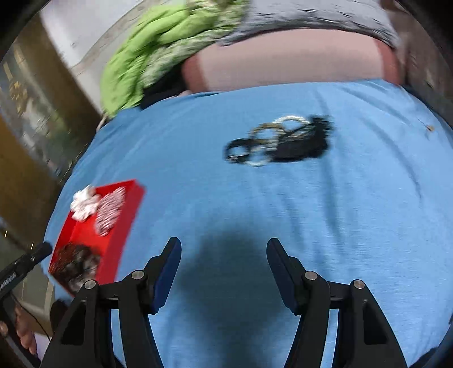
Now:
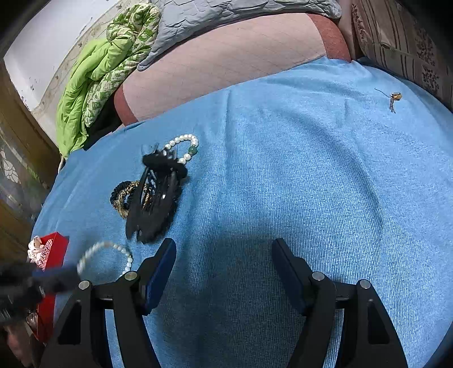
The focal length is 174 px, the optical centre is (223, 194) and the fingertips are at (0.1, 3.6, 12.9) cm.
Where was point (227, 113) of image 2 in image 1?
[323, 108]
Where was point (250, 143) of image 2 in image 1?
[350, 136]
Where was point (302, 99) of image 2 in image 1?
[376, 115]
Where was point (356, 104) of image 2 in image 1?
[408, 129]
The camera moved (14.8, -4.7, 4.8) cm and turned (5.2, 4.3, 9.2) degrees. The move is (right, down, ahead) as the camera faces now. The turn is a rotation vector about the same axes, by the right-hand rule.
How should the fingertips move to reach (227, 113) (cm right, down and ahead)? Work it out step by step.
In image 1: (323, 108)
Lens distortion: too large to triangulate
Depth by eye ≈ 26.6 cm
Right of the camera ≈ 0.7 cm
Down from the camera ≈ -13.4 cm
From the fingertips = (right, down, depth) - fingertips = (0.7, -13.4, 26.6) - (0.1, 3.6, 12.9) = (0.6, -17.0, 13.7) cm
Between the fingers? no
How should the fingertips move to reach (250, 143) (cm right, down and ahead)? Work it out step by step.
In image 1: (350, 136)
Lens distortion: too large to triangulate
Depth by eye ≈ 19.5 cm
Right of the camera ≈ 3.2 cm
Down from the camera ≈ -6.0 cm
From the fingertips = (right, down, depth) - fingertips = (3.2, -6.0, 19.5) - (0.1, 3.6, 12.9) = (3.1, -9.6, 6.6) cm
Between the fingers? no
